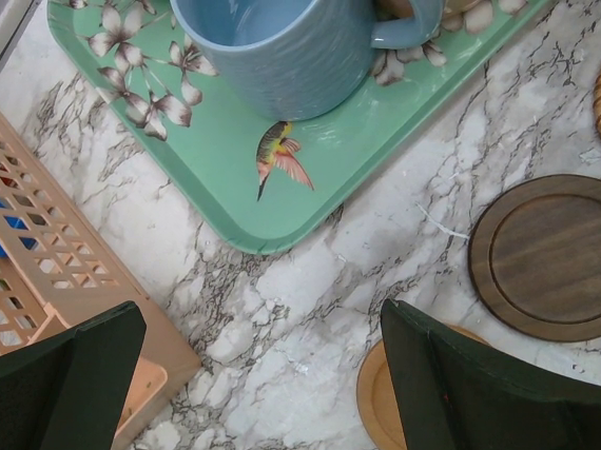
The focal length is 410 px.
The remaining forward travel before the fingers are even with the blue mug is 12.6 cm.
With respect to the gripper tips, the lateral displacement of the tray at pixel (131, 47) is 10.9 cm left.
By my estimate, the tray at pixel (131, 47) is 32.4 cm from the camera.
The forward offset of the hummingbird from the gripper's fingertips along the tool axis is 15.3 cm.
The lateral move that lines the hand up with the hummingbird is 0.5 cm right.
